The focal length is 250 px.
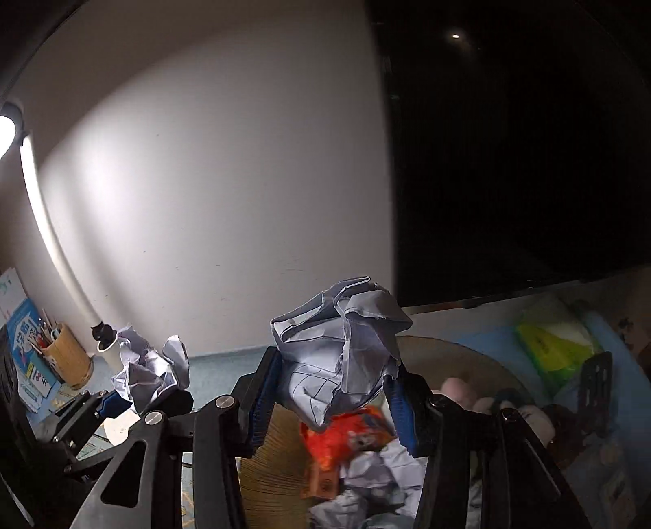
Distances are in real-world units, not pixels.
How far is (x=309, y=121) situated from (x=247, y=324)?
0.227 metres

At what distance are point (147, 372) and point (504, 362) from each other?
13.61 inches

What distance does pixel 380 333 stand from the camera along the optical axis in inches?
3.81

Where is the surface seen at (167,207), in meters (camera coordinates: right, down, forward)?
(-0.151, -0.071, 0.189)

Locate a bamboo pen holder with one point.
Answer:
[65,358]

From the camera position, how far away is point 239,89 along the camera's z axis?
0.139m

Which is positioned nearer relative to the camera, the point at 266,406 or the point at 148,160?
the point at 266,406

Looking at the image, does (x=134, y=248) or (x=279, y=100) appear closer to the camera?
(x=279, y=100)

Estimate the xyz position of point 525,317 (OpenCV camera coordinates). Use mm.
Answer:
(263, 45, 263)

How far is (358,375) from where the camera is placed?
9.0 cm

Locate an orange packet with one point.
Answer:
[346,439]

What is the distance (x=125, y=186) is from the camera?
0.171m

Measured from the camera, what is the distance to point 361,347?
9.3cm

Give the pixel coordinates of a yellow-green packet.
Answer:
(553, 346)

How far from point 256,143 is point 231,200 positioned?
53 mm

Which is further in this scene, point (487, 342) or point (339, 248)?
point (487, 342)

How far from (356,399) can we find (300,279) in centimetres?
16.2

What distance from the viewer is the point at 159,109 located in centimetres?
13.6

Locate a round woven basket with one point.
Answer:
(447, 354)

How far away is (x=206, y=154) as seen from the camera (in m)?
0.167

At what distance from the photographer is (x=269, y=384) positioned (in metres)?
0.091
